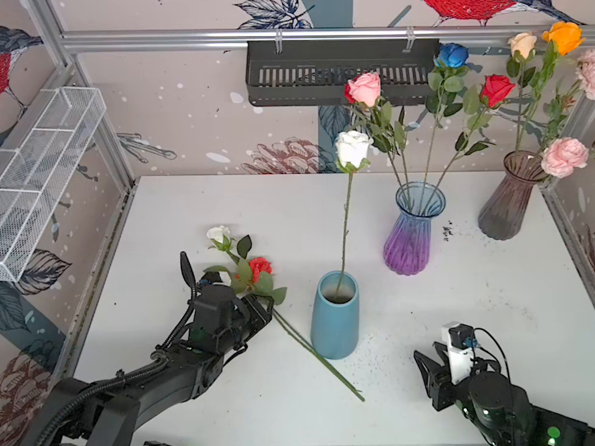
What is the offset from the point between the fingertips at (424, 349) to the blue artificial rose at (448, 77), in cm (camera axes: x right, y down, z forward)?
5.7, -51.2, 4.4
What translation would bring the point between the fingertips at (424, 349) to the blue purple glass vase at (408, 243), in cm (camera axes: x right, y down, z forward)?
3.0, -17.6, 28.7
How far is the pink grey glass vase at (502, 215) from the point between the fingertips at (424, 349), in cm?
43.8
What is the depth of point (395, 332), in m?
0.950
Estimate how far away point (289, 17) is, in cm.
96.8
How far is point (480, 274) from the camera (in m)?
1.044
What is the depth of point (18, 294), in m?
0.846
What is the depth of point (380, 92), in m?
0.815
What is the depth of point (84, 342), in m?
0.941
